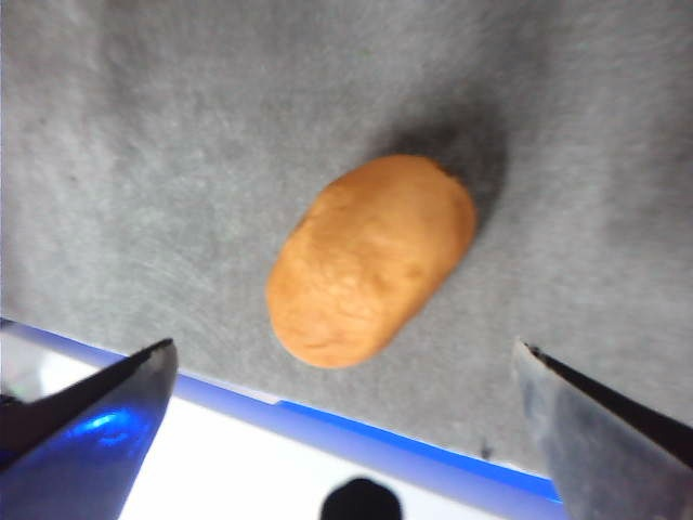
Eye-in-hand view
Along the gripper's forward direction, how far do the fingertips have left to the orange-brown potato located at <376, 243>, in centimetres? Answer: 3.6 centimetres.
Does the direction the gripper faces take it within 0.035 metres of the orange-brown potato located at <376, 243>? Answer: Yes.
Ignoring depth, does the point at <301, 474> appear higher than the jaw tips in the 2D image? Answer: No.
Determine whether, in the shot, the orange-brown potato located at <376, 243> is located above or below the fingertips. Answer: Above.
